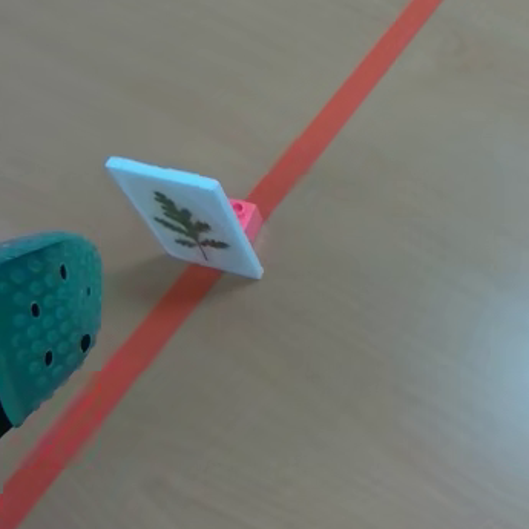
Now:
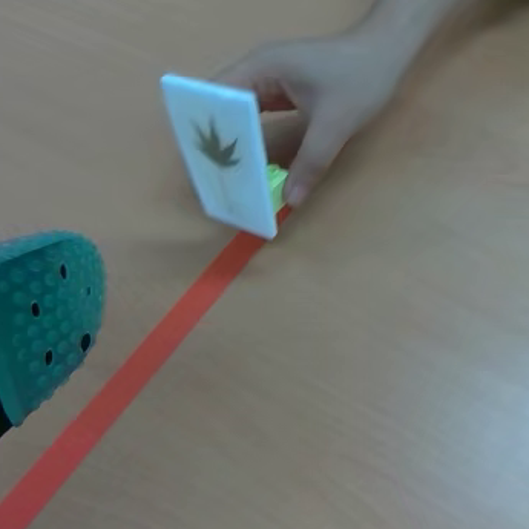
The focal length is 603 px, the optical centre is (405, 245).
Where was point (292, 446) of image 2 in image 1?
[337, 379]
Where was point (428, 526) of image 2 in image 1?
[474, 460]
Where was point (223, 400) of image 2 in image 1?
[266, 331]
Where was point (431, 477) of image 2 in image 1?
[477, 413]
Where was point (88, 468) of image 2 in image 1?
[135, 395]
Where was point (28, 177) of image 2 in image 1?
[59, 98]
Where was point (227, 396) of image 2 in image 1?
[271, 327]
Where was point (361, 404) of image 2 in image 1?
[406, 338]
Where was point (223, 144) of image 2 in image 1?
moved
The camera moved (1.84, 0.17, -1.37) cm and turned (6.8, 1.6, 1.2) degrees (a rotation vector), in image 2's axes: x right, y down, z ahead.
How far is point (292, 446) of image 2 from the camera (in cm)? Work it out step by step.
Same point in image 1: (337, 379)
Lens distortion: small
Without the rotation = (337, 379) rotated by (-6.8, -1.6, -1.2) degrees = (321, 459)
Shift in x = 321 − 292 = 29 px
Pixels from centre = 321 − 405 = -84 px
Depth = (focal length × move right − pixels from centre × move ahead) / shift = (603 × 1.84 − (-84) × (-1.37)) / 29 = (1109.52 − 115.08) / 29 = 994.44 / 29 = 34.3 cm
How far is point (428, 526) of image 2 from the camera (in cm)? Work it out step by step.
Same point in image 1: (474, 460)
Lens distortion: small
Without the rotation = (474, 460) rotated by (-6.8, -1.6, -1.2) degrees = (466, 542)
Shift in x = 466 − 428 = 38 px
Pixels from centre = 466 − 405 = 61 px
Depth = (focal length × move right − pixels from centre × move ahead) / shift = (603 × 1.84 − 61 × (-1.37)) / 38 = (1109.52 − (-83.57)) / 38 = 1193.09 / 38 = 31.4 cm
